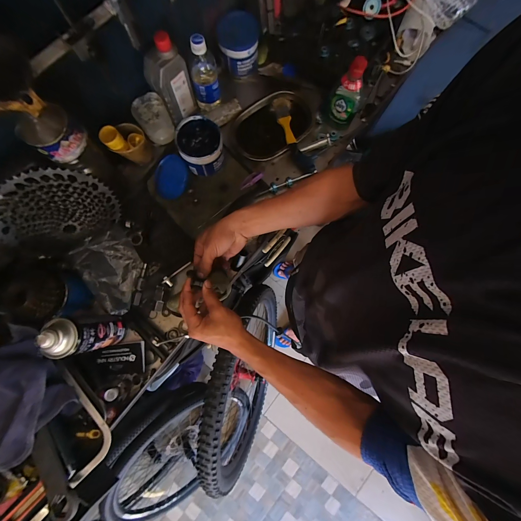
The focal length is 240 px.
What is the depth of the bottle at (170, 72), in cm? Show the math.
Edges: (153, 37), (196, 109)
Actual span across the view ~ 18.7 cm
Apparent span = sqrt((196 - 153)**2 + (109 - 37)**2) = 84 px
Depth = focal length * actual span / apparent span = 240 * 18.7 / 84 = 53.4 cm
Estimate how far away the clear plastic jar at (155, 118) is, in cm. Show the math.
Edges: (141, 95), (166, 144)
Actual span across the view ~ 12.9 cm
Apparent span = sqrt((166 - 141)**2 + (144 - 95)**2) = 55 px
Depth = focal length * actual span / apparent span = 240 * 12.9 / 55 = 56.3 cm
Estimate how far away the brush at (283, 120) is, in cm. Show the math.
Edges: (279, 97), (287, 145)
Actual span across the view ~ 12.3 cm
Apparent span = sqrt((287 - 279)**2 + (145 - 97)**2) = 49 px
Depth = focal length * actual span / apparent span = 240 * 12.3 / 49 = 60.2 cm
